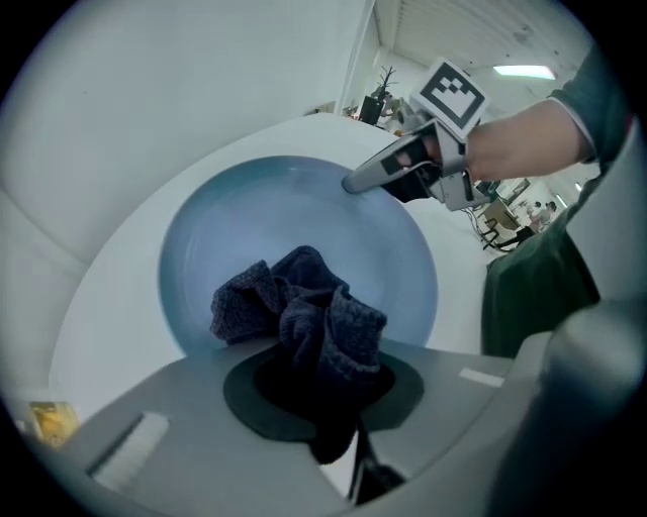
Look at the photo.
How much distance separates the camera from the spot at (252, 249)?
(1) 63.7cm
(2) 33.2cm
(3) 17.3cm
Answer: 3
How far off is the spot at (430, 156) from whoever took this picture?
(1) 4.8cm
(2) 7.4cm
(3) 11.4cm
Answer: 3
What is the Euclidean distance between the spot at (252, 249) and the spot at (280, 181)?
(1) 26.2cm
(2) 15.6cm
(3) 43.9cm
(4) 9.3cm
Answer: 4
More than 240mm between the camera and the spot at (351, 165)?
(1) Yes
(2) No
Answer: 1
